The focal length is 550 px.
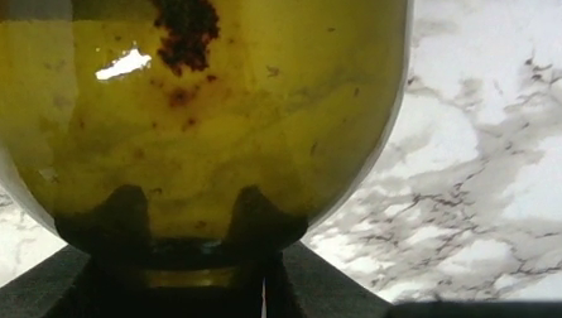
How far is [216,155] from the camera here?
0.272 feet

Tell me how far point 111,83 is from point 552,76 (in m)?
0.290

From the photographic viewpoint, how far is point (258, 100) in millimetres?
82

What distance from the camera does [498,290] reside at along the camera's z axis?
34.9cm

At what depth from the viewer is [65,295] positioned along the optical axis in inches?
3.13

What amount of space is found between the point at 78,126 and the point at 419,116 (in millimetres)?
244

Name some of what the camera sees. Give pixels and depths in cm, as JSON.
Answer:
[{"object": "wine bottle", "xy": [182, 86], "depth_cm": 7.7}]

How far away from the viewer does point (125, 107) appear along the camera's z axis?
77 millimetres

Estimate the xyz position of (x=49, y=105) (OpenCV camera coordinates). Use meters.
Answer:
(-0.034, -0.008, 0.077)

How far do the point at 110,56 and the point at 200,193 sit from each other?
2.5cm

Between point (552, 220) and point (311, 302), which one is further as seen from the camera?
point (552, 220)

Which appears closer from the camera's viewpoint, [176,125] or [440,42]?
[176,125]

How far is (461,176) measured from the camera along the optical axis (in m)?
0.316

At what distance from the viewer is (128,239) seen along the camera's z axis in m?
0.089

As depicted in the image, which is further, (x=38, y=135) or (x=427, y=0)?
(x=427, y=0)

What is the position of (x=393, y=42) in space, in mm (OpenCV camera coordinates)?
(20, -21, 100)

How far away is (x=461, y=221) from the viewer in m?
0.326

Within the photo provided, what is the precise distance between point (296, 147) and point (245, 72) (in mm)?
15
